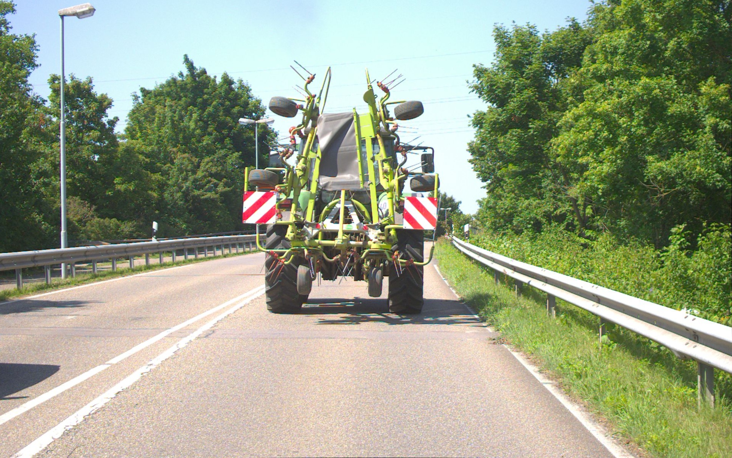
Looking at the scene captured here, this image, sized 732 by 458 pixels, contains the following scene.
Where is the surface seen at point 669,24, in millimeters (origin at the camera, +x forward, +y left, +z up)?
(29396, -6884, 4459)

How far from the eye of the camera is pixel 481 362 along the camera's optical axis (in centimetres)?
1295

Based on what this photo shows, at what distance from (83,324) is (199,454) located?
9.16m

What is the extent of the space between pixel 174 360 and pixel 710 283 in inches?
374

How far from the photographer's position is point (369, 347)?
14.3 metres

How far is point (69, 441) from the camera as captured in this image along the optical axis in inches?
335

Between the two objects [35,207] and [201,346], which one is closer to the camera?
[201,346]

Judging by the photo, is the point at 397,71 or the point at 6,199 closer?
the point at 397,71

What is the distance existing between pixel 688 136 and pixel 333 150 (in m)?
14.2

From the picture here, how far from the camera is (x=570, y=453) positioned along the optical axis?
805cm

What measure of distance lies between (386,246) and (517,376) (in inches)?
211

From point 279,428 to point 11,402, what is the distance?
7.80 feet

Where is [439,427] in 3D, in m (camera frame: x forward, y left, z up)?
(9.11, -0.52, -1.40)

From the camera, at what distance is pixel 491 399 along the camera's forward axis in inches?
409

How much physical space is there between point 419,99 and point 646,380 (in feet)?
24.1

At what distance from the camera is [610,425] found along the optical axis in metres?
9.14

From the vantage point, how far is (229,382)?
448 inches

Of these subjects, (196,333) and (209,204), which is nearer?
(196,333)

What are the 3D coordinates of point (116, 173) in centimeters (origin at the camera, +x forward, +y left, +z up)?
(6648, 1259, 258)

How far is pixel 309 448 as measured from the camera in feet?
27.2

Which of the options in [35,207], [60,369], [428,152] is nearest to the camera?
[60,369]

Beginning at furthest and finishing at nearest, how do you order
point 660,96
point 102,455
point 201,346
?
point 660,96
point 201,346
point 102,455

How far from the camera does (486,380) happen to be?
1153 cm
